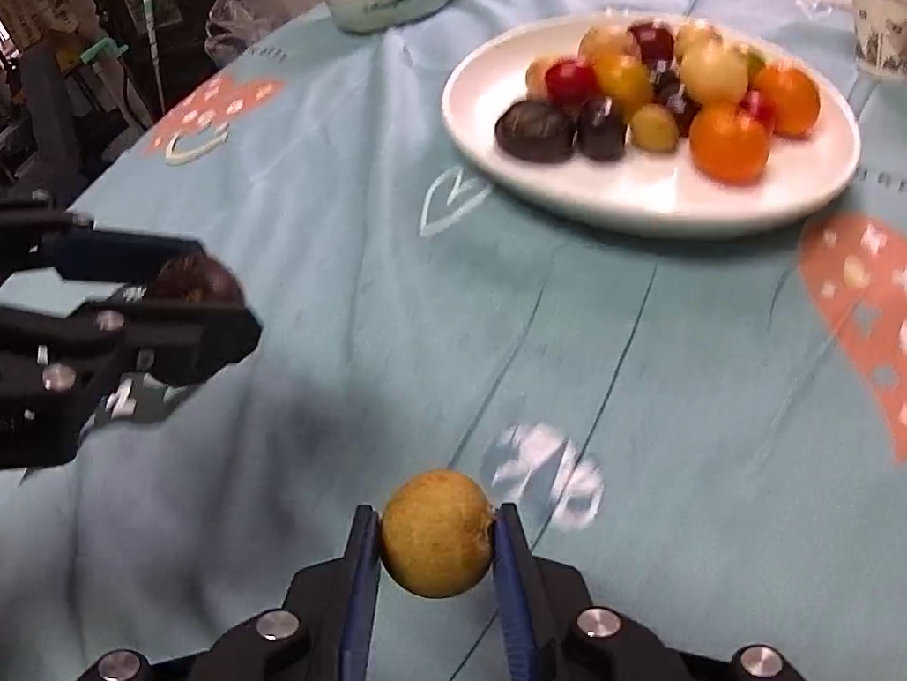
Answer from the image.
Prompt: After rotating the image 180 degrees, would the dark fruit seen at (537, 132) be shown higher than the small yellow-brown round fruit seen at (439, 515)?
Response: no

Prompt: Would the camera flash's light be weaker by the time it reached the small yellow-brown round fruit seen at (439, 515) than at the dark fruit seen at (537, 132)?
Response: no

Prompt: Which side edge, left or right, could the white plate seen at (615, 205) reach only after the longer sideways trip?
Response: left

